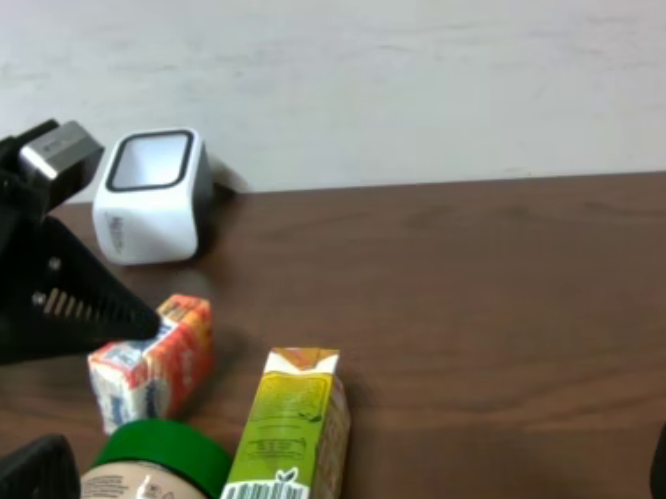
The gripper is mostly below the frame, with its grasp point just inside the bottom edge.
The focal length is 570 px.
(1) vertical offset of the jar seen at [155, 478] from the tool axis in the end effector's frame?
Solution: down: 9.7 centimeters
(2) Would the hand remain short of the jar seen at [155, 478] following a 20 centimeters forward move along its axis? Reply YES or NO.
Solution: NO
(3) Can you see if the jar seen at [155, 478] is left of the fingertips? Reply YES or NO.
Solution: YES
